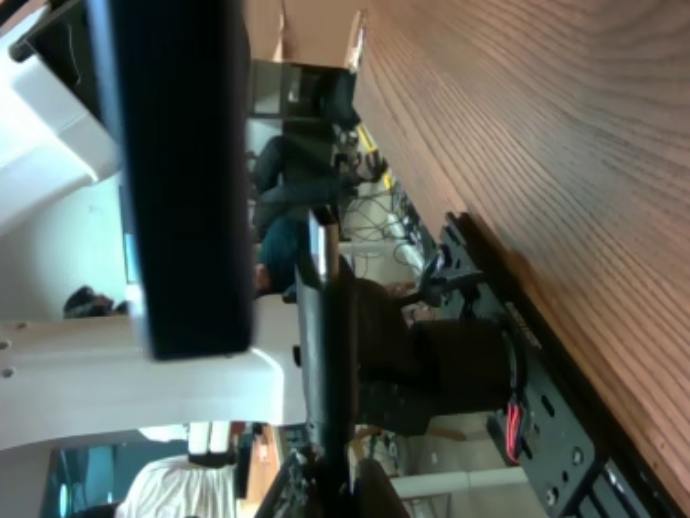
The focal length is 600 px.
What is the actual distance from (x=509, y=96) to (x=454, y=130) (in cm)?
9.4

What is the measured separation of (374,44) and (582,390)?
54.4cm

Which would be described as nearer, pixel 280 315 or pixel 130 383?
pixel 130 383

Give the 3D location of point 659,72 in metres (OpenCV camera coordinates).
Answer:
(0.162, -0.096, 0.304)

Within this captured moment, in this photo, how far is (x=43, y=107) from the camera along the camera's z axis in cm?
21.6

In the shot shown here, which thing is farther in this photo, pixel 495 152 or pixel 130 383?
pixel 495 152

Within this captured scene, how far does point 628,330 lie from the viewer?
0.33 meters

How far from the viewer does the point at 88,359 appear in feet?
0.99

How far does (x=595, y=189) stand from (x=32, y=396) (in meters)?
0.33

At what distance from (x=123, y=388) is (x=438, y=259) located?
0.29m

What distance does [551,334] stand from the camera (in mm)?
395

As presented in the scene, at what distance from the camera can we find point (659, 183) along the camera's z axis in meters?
0.30

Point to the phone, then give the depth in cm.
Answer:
(182, 143), 3.5 cm

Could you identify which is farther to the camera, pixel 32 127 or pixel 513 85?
pixel 513 85

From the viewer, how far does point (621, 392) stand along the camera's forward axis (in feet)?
1.08

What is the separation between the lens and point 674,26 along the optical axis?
11.63 inches

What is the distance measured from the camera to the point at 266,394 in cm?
32.5

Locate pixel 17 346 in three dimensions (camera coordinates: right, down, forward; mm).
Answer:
(-168, 45, 303)
